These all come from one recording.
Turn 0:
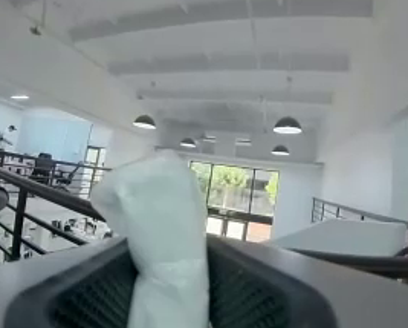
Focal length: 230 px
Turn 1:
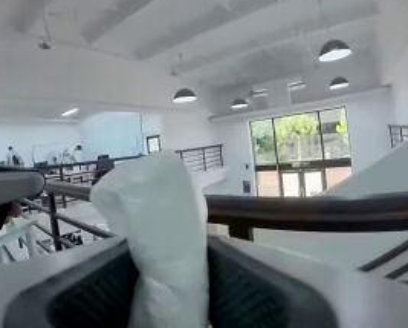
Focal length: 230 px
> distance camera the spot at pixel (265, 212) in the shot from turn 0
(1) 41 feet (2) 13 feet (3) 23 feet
3
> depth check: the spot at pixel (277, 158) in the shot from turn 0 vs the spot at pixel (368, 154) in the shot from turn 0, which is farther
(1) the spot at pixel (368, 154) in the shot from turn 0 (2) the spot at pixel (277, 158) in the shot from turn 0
2
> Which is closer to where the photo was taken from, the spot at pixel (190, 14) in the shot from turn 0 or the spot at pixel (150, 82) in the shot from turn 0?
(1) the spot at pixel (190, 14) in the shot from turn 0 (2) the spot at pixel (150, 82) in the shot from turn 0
1
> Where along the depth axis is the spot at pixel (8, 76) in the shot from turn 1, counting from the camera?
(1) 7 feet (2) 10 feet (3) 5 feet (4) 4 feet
2
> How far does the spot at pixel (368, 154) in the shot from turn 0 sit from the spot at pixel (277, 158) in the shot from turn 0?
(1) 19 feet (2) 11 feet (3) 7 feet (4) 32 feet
2
